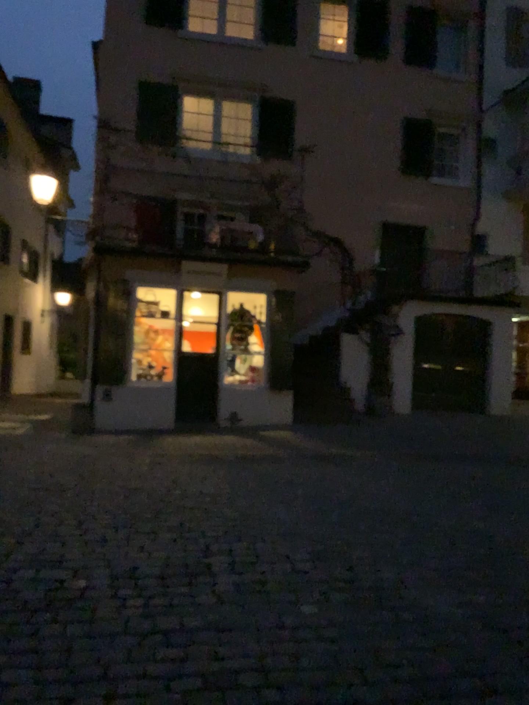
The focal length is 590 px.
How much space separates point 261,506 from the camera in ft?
15.8

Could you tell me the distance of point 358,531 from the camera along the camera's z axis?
13.9 ft

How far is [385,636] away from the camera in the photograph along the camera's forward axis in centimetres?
273

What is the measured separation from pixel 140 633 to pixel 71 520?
6.32ft

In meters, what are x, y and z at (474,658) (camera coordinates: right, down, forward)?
(0.91, 1.36, 2.56)

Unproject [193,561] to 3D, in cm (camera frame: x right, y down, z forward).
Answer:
(-43, 132, 359)

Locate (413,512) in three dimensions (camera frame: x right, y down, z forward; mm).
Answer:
(1197, 1338, 4730)

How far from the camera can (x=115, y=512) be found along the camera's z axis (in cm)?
464

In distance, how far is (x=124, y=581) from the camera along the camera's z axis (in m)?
3.27

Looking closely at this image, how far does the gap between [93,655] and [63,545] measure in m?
1.49

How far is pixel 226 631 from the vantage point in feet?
8.98

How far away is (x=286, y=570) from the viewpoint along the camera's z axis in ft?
11.4

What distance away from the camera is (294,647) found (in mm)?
2613

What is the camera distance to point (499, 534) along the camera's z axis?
4.26 meters
